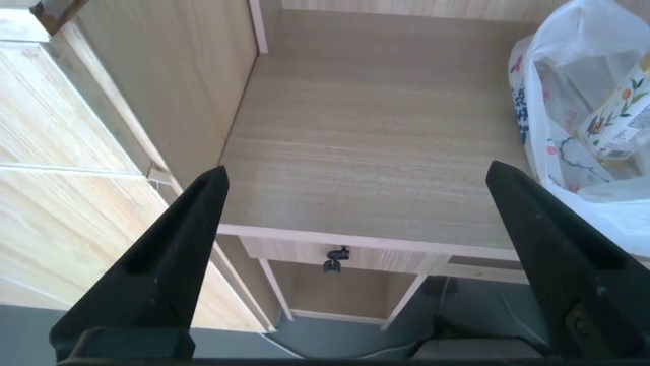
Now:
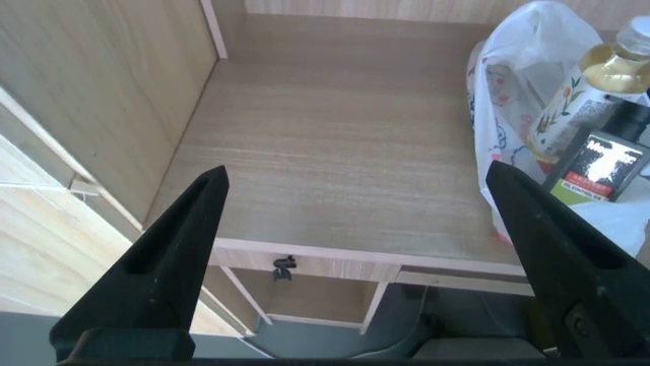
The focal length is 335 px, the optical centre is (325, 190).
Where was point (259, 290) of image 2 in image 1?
[285, 284]
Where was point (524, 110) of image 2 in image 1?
[567, 106]
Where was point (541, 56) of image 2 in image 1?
[585, 52]
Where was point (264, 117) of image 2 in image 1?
[310, 111]
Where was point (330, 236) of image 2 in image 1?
[388, 227]
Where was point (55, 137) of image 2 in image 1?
[141, 125]
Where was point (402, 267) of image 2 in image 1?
[451, 259]
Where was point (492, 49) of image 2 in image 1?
[538, 46]
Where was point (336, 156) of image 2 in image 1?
[385, 149]
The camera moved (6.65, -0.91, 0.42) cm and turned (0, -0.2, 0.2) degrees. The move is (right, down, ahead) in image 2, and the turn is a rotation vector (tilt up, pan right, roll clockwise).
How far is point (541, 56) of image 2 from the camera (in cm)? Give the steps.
Match in image 1: (585, 52)
Lens distortion: small
With the camera's turn undone = (585, 52) rotated by (0, 0.2, -0.2) degrees = (586, 51)
Disparity in x = 586 - 541 = 45 px
Pixels from centre = 586 - 325 = 261 px
Depth = (focal length × move right - pixels from centre × move ahead) / disparity = (335 × 6.65 - 261 × 0.42) / 45 = (2227.75 - 109.62) / 45 = 2118.13 / 45 = 47.1 cm
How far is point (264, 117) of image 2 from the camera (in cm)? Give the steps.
Match in image 1: (310, 111)
Lens distortion: small
With the camera's turn undone = (310, 111) rotated by (0, 0.2, -0.2) degrees = (311, 111)
Disparity in x = 311 - 264 = 47 px
Pixels from centre = 311 - 325 = -14 px
Depth = (focal length × move right - pixels from centre × move ahead) / disparity = (335 × 6.65 - (-14) × 0.42) / 47 = (2227.75 - (-5.88)) / 47 = 2233.63 / 47 = 47.5 cm
